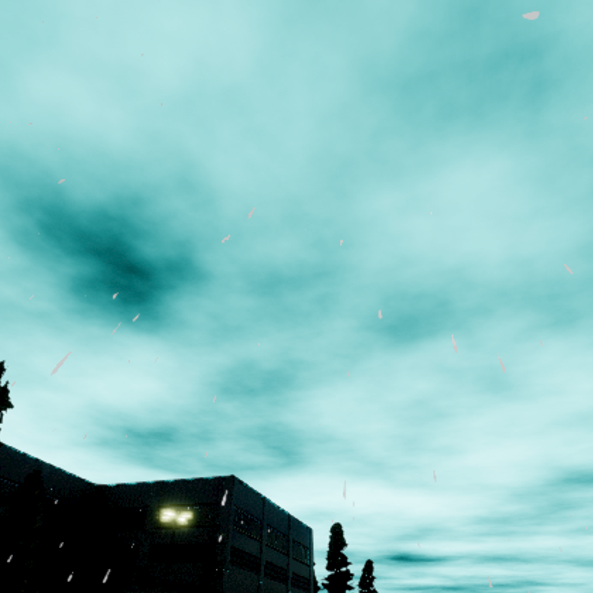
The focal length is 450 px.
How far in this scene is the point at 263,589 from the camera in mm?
47666

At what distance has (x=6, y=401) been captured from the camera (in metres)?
25.4

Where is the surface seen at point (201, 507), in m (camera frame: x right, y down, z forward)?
(-9.28, 19.88, 44.82)

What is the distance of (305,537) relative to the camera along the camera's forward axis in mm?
61491

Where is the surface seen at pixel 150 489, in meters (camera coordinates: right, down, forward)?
(-15.09, 19.37, 47.55)

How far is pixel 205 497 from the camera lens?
4510cm

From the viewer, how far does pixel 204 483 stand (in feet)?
151

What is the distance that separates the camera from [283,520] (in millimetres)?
55389

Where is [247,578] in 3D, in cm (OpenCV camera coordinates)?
(-479, 2628, 4501)

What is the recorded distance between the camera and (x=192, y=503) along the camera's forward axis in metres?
45.2

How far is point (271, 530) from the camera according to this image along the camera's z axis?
52178 millimetres

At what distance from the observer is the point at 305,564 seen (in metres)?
59.8
